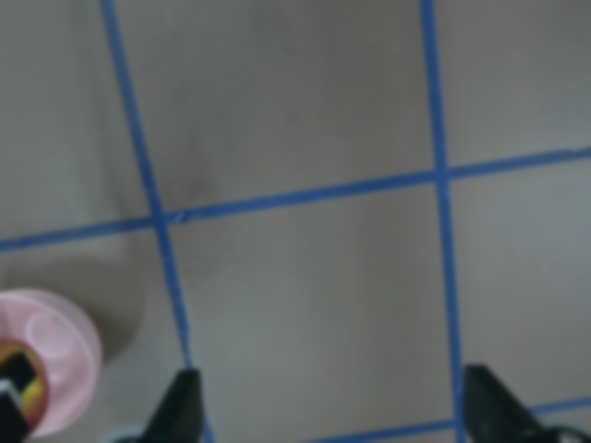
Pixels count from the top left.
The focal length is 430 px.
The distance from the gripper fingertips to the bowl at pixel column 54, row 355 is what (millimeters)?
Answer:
318
